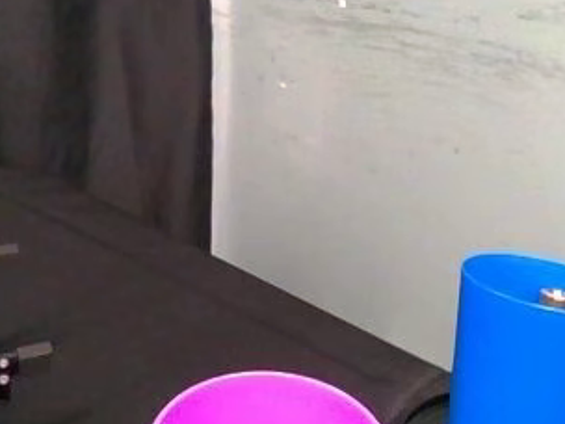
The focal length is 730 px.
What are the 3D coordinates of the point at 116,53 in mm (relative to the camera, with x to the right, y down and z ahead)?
(-212, -202, 920)

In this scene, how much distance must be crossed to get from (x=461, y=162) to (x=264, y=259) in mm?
366

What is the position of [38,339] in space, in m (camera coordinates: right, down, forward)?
(-0.191, 0.100, 0.556)

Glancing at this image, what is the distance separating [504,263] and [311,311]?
296 millimetres

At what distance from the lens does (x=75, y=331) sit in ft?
1.858

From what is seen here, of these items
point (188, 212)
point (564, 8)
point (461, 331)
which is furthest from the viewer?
point (188, 212)

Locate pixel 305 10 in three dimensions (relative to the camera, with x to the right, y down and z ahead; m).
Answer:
(0.026, -0.242, 0.890)

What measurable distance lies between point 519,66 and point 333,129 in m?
0.249

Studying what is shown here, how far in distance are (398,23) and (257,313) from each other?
0.387 meters

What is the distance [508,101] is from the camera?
764 millimetres

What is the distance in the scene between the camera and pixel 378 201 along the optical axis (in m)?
0.914

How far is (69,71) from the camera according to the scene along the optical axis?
2.924ft

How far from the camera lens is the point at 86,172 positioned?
0.964 metres

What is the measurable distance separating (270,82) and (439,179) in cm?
26.3

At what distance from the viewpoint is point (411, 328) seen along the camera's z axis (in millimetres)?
946

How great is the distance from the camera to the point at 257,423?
0.164 m

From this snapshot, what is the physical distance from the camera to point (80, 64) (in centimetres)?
89.9

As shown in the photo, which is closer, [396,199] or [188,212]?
[396,199]

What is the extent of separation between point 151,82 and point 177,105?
4.5 centimetres

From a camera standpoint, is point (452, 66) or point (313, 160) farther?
point (313, 160)

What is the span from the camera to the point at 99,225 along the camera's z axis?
2.402 feet

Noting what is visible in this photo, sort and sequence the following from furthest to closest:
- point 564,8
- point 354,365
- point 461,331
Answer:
point 564,8, point 354,365, point 461,331
